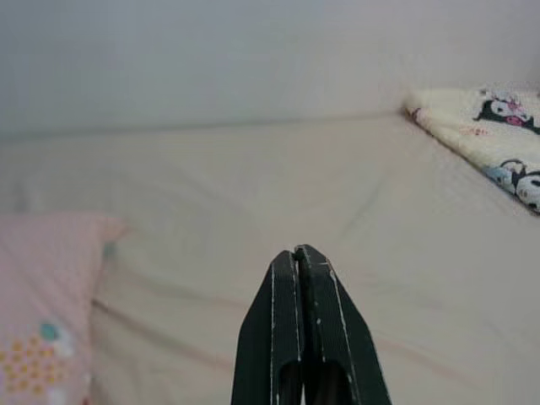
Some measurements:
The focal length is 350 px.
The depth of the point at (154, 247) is 58.3 cm.
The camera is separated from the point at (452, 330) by 52.1 cm.
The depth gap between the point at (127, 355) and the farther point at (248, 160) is 36.1 cm.
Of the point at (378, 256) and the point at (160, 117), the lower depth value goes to the point at (378, 256).
